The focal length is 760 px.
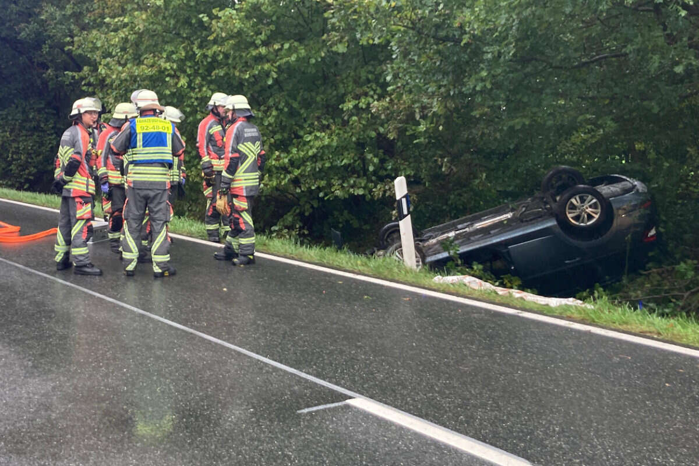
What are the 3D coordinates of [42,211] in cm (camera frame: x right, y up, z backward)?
(-554, 38, -1382)

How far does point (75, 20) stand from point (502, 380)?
871 inches

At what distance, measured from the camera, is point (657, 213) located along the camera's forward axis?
11.2 meters

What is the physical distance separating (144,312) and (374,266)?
2.95 meters

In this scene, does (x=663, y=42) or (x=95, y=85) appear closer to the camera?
(x=663, y=42)

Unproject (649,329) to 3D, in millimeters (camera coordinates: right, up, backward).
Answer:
(2407, -777, -6129)

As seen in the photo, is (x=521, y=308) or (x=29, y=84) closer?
(x=521, y=308)

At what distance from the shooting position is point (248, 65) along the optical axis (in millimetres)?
15438

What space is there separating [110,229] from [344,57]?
22.1 feet

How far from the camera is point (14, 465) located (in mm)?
3682

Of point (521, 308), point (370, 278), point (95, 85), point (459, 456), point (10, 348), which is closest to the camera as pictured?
point (459, 456)

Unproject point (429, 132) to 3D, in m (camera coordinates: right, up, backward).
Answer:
(1.37, 1.73, -13.13)

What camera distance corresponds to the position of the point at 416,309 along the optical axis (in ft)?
22.3

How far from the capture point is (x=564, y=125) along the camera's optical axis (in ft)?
36.9

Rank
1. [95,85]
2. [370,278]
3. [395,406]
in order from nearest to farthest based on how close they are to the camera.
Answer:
1. [395,406]
2. [370,278]
3. [95,85]

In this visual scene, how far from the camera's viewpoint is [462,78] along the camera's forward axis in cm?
1109

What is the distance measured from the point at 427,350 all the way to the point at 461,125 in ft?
28.0

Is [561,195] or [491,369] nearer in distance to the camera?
[491,369]

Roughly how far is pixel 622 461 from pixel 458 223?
268 inches

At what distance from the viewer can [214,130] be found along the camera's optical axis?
1055 centimetres

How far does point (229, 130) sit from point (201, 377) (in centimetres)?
436

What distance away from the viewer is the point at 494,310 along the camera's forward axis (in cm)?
677

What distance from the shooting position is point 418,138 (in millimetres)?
14398
